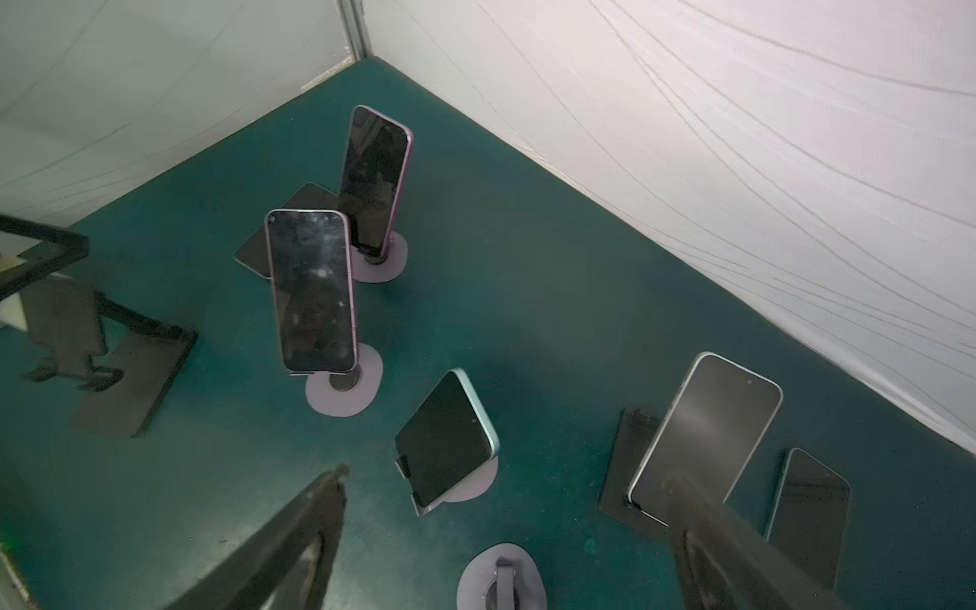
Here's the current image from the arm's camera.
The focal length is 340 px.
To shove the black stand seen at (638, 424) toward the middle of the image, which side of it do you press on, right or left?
Right
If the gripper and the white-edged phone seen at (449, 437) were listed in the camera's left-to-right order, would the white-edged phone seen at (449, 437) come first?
Yes
